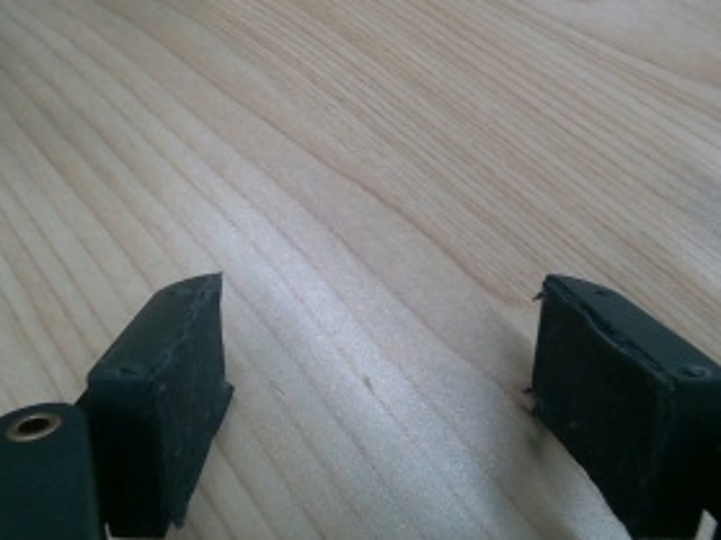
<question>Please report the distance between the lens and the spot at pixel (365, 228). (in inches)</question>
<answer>4.9 in</answer>
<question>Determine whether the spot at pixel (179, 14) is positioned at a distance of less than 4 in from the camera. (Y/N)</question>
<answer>N</answer>
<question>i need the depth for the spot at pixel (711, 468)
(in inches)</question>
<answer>2.5 in</answer>
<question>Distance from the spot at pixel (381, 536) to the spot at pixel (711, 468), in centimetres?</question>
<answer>5.2 cm</answer>
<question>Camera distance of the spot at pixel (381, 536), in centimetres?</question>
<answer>9.4 cm</answer>
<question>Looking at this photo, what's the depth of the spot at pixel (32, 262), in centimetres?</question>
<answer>11.7 cm</answer>
